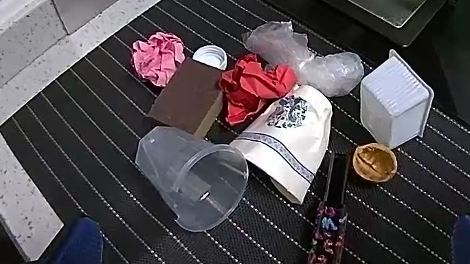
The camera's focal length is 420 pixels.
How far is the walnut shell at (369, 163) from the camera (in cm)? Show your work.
True span ~ 3.9 cm
Opposite edges: (350, 163), (398, 163)
Apparent span = 398 - 350 = 48 px
Depth = focal length * true span / apparent span = 420 * 3.9 / 48 = 34.1 cm
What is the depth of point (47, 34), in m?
0.411
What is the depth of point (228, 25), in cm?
44.4
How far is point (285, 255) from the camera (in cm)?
30.6
